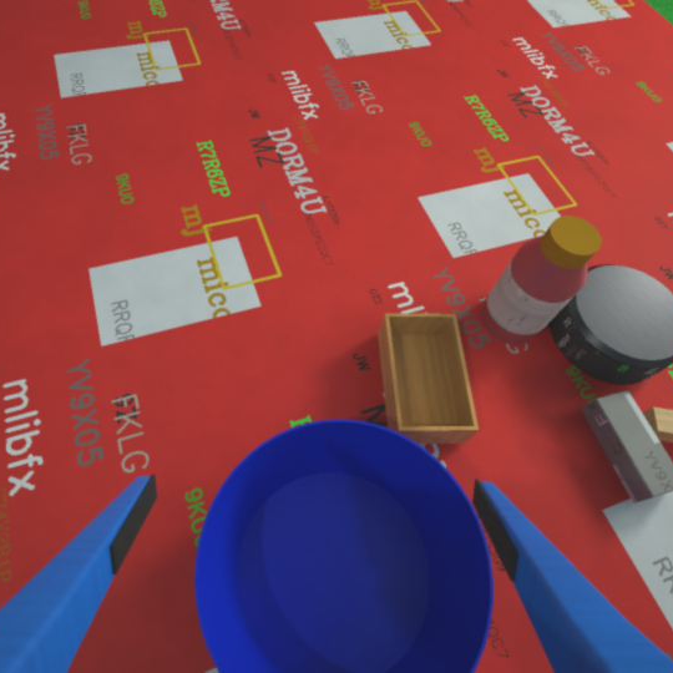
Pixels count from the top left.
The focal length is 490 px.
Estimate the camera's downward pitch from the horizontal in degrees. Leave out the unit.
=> 60
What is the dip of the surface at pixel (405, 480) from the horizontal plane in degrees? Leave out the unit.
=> 73
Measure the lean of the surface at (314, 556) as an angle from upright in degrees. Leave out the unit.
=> 90
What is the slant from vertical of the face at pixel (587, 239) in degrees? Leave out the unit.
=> 90
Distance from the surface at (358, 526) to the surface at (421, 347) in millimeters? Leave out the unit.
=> 132
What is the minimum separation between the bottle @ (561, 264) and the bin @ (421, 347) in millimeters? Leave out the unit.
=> 32
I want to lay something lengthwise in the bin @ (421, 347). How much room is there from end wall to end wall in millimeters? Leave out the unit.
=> 77
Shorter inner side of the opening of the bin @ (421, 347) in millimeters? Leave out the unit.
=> 44
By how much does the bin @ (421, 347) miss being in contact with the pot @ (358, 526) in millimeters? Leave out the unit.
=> 20
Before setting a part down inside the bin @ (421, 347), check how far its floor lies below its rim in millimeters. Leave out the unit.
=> 25
